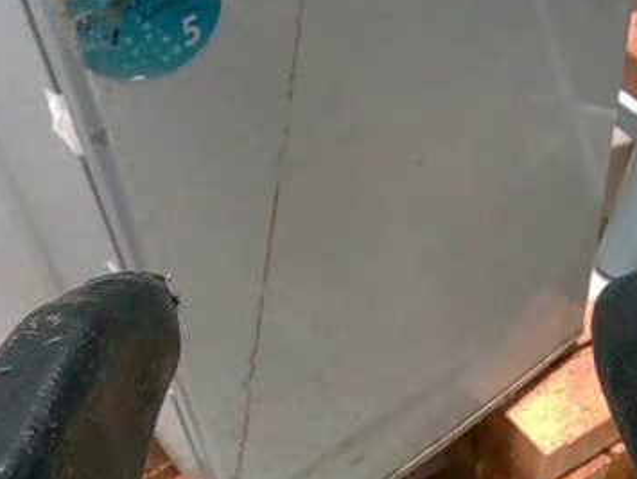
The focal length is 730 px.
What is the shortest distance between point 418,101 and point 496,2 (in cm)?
8.7

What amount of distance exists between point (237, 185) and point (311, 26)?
0.333 ft

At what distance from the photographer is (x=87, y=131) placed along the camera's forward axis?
37.6cm

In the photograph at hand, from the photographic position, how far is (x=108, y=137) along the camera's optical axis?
1.254 feet

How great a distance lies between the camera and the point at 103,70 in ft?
1.192

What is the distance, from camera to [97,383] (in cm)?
7.2

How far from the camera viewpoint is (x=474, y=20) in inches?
19.41

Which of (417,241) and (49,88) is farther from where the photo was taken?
(417,241)

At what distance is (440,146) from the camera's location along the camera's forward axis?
530mm

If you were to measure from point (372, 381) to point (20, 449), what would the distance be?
0.571 meters

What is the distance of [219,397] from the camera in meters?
0.520

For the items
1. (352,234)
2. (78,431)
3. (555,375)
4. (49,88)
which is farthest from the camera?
(555,375)

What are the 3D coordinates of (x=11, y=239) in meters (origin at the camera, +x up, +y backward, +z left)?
(0.000, -0.910, 0.378)

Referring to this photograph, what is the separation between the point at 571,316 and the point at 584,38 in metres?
0.337

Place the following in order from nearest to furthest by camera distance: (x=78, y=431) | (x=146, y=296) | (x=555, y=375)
(x=78, y=431) → (x=146, y=296) → (x=555, y=375)

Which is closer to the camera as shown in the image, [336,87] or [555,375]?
[336,87]

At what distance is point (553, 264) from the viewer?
728mm

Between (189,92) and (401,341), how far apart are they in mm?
310

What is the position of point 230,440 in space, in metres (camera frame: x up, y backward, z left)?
(-0.152, -0.550, 0.067)

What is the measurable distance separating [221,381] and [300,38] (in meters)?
0.241

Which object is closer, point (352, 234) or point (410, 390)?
point (352, 234)

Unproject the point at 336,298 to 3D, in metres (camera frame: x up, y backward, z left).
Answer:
(-0.044, -0.538, -0.013)

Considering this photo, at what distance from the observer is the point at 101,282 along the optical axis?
91mm
